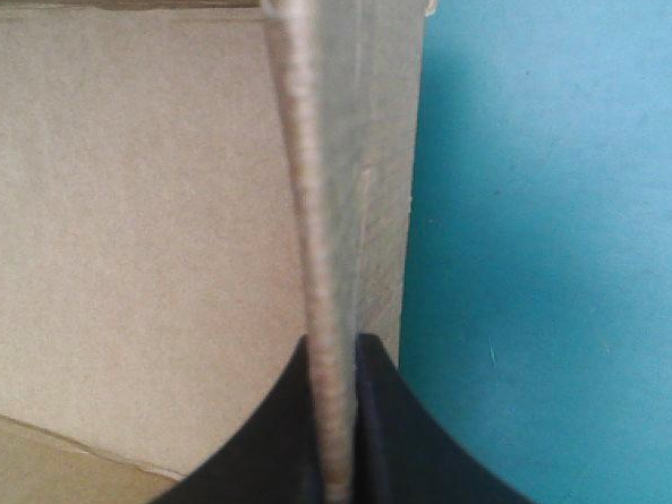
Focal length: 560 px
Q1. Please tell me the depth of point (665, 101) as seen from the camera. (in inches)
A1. Depth: 6.6 inches.

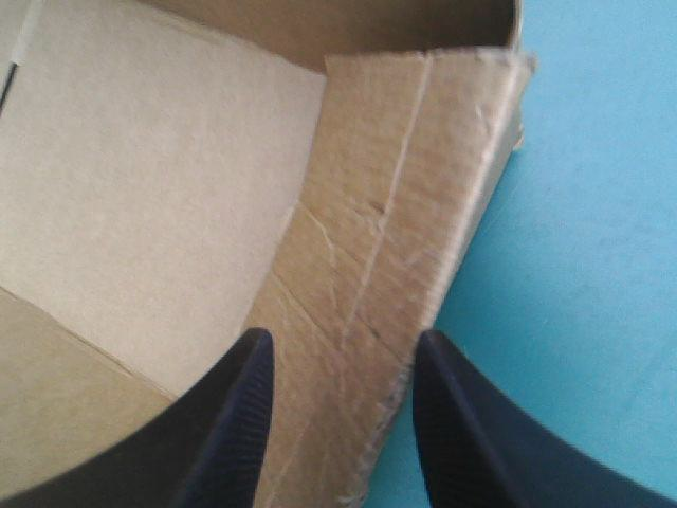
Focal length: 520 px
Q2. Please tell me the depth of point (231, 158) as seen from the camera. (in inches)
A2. Depth: 10.5 inches.

